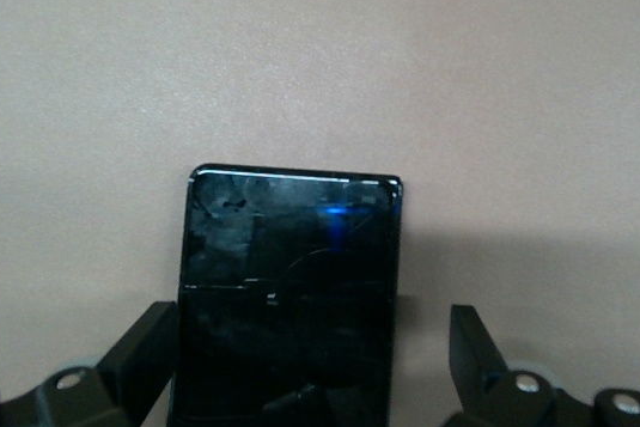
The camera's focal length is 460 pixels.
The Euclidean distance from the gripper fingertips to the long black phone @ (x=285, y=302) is 0.02 m.
